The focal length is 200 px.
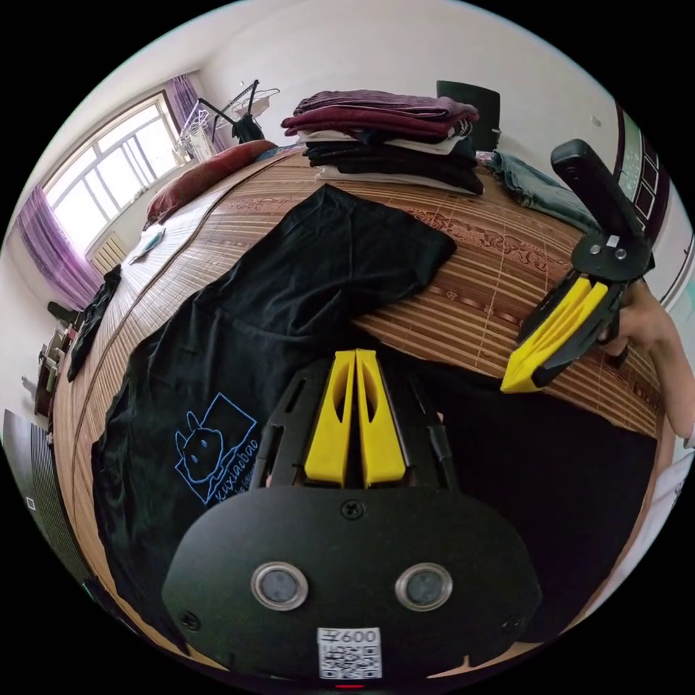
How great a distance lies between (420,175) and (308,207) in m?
0.197

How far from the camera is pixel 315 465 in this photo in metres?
0.063

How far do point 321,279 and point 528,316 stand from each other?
0.736ft

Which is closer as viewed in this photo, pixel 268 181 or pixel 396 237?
pixel 396 237

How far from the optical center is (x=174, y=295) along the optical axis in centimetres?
27.5

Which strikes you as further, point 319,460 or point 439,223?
point 439,223

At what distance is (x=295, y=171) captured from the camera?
1.224 ft

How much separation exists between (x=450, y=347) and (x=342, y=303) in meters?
0.109

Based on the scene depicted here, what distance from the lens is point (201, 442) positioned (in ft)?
0.541

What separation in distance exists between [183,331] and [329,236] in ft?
0.789

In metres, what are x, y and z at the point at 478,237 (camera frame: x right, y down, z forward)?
(0.160, -0.144, 0.203)

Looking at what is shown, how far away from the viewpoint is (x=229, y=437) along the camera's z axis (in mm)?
164

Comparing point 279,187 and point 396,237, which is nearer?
point 396,237

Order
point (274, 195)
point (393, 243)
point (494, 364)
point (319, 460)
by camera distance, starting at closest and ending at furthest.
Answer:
point (319, 460) < point (494, 364) < point (393, 243) < point (274, 195)

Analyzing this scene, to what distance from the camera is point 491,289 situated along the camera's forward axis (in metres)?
0.179

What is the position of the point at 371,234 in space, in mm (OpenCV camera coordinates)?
(23, -143, 224)

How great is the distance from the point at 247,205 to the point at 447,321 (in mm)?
455

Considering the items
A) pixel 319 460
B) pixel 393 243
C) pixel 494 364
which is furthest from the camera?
pixel 393 243

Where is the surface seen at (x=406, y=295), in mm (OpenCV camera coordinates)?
(54, -56, 192)

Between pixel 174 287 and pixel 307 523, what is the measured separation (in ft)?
1.437

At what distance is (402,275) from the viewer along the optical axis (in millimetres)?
198

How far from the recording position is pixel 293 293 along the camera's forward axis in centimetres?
21.6

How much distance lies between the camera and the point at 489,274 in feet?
0.606
